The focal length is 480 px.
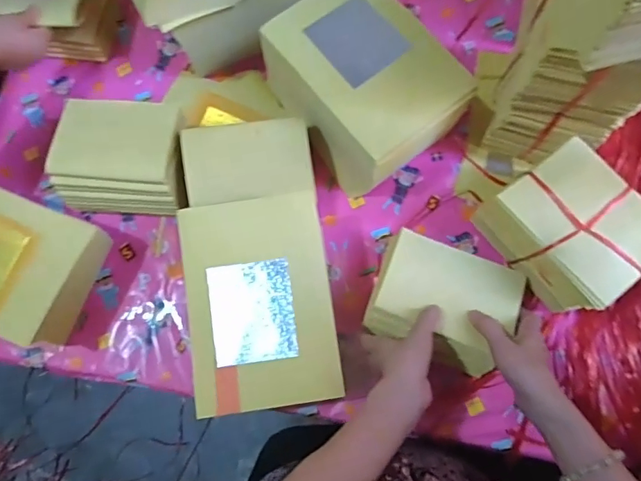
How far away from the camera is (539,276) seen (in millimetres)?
584

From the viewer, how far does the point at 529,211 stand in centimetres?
53.2

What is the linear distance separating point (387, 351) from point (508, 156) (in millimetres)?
349

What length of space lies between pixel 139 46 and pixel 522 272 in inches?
26.26

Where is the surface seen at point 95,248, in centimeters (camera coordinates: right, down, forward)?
(-28.5, 1.0, 60.0)

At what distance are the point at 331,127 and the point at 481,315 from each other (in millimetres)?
298

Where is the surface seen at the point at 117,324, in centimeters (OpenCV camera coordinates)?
(-28.1, 11.5, 65.6)

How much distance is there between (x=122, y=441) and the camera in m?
1.33

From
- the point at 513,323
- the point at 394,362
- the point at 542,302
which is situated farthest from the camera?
the point at 542,302

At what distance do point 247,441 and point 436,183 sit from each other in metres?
0.97

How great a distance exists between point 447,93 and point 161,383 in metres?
0.52

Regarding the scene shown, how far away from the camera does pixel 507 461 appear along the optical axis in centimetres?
65.0

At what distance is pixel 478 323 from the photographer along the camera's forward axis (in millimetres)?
547

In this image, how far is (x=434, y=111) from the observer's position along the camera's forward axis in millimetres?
576

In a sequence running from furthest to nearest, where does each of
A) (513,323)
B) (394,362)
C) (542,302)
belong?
(542,302)
(513,323)
(394,362)

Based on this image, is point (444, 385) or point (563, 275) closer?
point (563, 275)

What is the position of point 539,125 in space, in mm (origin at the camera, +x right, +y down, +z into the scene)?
(269, -141, 590)

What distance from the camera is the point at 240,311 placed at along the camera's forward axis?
21.14 inches

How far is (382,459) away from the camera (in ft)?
1.40

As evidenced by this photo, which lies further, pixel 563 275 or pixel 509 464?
pixel 509 464

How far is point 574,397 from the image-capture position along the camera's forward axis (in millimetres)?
604

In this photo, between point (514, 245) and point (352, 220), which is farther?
point (352, 220)

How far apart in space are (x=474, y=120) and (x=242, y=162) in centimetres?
34.5
